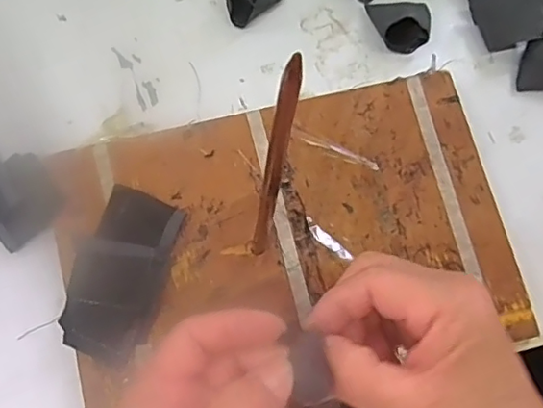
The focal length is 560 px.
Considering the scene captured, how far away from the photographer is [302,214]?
14.01 inches

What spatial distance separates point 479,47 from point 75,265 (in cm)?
30.7

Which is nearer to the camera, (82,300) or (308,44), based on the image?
(82,300)

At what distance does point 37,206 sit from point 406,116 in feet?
0.803

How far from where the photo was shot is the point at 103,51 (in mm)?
383

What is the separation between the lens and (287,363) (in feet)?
0.732

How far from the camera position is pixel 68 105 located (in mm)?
370

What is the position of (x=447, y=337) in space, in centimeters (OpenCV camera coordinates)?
(6.6, 5.0, 22.0)

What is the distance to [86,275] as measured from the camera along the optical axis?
1.079 ft

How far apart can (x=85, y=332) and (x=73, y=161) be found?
107mm

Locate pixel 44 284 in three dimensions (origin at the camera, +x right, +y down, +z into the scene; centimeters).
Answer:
(-14.0, 4.9, 33.5)

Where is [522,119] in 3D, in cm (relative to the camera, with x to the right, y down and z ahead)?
(16.8, -5.7, 39.6)

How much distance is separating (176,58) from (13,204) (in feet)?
0.479

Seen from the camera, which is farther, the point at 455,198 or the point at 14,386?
the point at 455,198

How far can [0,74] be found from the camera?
371 mm

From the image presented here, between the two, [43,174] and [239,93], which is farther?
[239,93]

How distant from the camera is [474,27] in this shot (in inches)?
15.91

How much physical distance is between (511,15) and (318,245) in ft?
0.668

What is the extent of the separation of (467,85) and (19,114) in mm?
305

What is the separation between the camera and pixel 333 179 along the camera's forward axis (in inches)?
14.25

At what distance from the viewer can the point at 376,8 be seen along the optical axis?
0.399 metres
